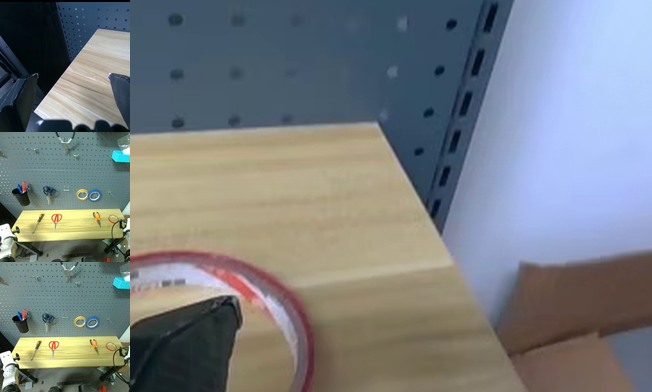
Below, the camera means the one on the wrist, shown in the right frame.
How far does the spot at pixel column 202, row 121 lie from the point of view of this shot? Close to 12.7 inches.
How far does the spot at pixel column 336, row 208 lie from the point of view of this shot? Close to 12.1 inches.
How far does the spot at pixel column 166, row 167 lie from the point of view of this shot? Close to 11.9 inches.
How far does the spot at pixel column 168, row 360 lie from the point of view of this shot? Close to 3.1 inches.
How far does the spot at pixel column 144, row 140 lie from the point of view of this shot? Close to 12.3 inches.
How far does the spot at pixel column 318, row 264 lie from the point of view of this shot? Close to 11.1 inches.
